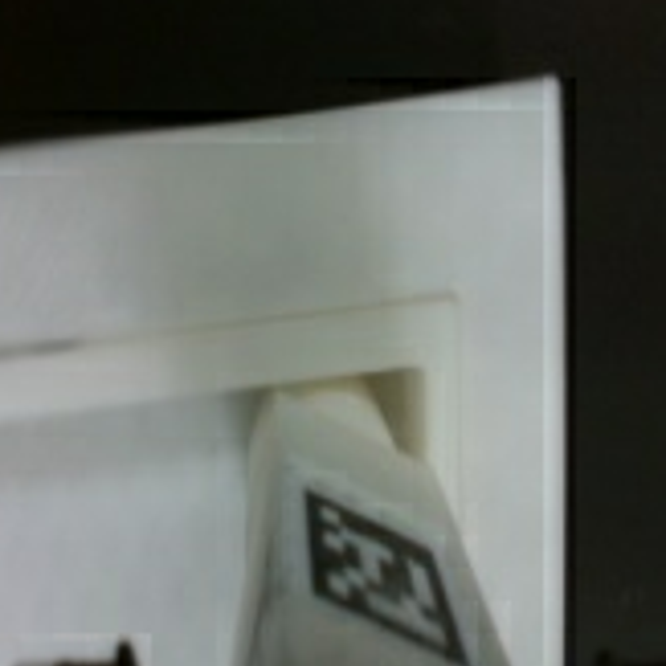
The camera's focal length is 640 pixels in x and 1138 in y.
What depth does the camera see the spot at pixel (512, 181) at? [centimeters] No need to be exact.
12 centimetres
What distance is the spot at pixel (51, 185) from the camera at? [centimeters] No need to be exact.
11 centimetres
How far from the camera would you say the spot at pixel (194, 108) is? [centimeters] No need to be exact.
14 centimetres
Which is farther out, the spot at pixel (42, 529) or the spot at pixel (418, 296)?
the spot at pixel (42, 529)
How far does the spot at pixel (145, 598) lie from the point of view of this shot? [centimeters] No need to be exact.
15 centimetres
